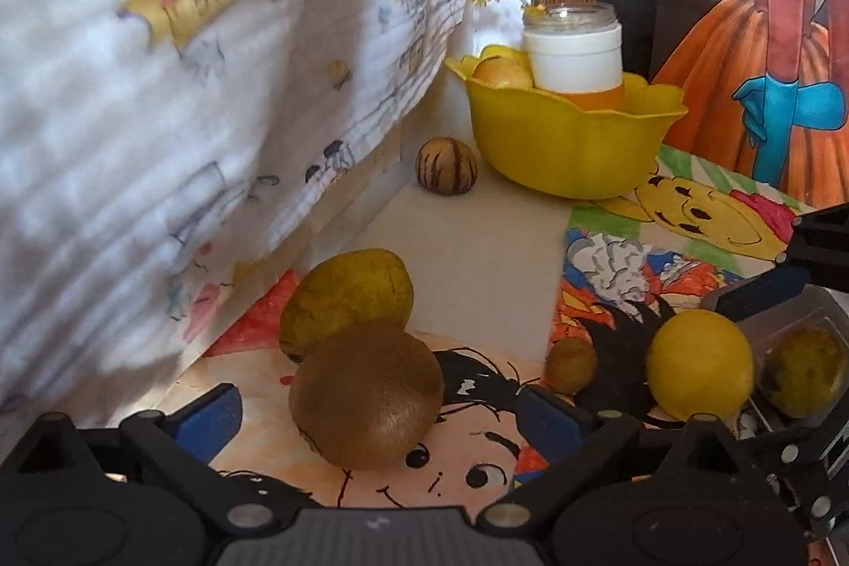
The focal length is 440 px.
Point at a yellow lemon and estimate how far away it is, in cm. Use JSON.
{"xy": [699, 363], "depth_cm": 15.8}
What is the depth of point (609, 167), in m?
0.299
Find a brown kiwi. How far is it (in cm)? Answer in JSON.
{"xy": [367, 395], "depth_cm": 15.9}
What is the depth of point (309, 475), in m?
0.177
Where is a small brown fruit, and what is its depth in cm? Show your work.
Pixel: (445, 165)
Endpoints: (416, 166), (477, 166)
Apparent span = 477 - 416 = 61 px
True span ≈ 5.0 cm
Distance from the camera = focal length × true span / apparent span = 440 × 5.0 / 61 = 36.1 cm
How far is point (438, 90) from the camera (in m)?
0.369
